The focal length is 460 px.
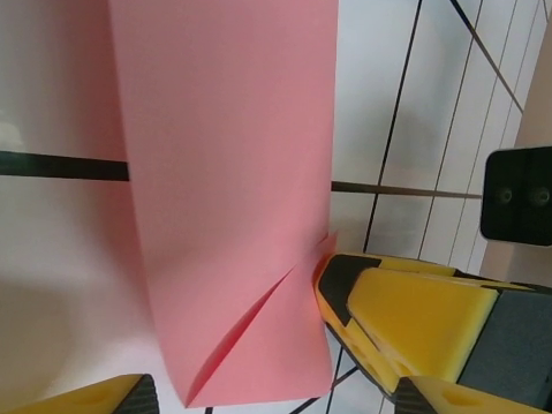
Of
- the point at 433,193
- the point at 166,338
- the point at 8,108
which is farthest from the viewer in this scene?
the point at 433,193

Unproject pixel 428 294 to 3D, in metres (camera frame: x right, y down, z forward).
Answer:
(0.046, 0.026, 0.136)

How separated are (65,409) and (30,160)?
1.67 inches

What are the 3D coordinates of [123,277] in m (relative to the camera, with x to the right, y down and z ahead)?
(-0.034, 0.016, 0.101)

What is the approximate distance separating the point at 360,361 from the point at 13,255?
0.472 feet

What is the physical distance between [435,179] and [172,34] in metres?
0.23

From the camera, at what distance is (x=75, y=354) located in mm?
94

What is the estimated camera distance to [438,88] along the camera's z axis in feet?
0.83

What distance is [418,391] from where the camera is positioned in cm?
8.0

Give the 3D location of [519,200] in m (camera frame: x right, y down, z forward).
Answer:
(0.104, -0.003, 0.196)

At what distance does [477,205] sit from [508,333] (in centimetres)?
32.9

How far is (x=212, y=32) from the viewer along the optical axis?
105 millimetres

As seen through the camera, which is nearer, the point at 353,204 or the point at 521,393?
the point at 521,393

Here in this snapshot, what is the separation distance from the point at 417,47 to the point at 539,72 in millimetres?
458

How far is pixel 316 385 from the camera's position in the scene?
0.19 metres

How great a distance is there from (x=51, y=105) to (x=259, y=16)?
2.33 inches

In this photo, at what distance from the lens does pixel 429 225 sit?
304mm

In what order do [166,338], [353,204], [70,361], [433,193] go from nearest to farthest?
1. [70,361]
2. [166,338]
3. [353,204]
4. [433,193]

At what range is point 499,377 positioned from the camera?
133 mm

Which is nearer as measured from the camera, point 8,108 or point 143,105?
point 8,108

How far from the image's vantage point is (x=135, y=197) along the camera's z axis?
9.8 cm

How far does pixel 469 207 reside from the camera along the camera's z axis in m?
0.40

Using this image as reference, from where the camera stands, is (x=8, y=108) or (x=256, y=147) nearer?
(x=8, y=108)
